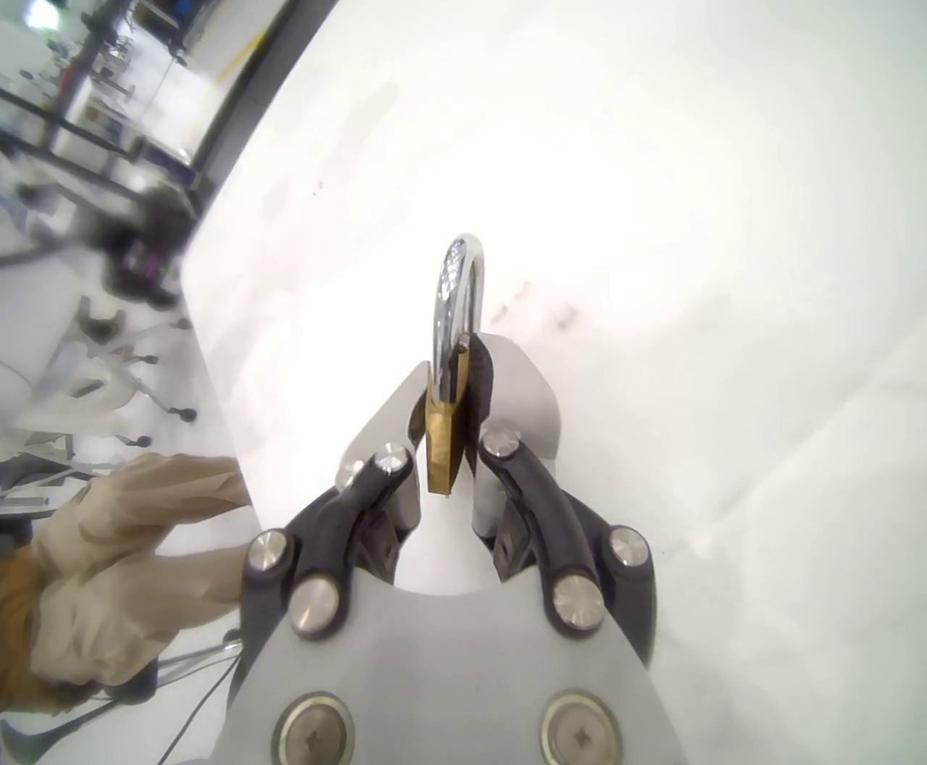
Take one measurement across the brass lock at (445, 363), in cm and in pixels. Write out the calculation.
True size ≈ 1.1 cm
Endpoints: (431, 362), (469, 366)
Apparent size = sqrt((469 - 431)^2 + (366 - 362)^2) = 38 px
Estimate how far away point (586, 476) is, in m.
0.12
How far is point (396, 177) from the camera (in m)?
0.21
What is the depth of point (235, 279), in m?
0.29
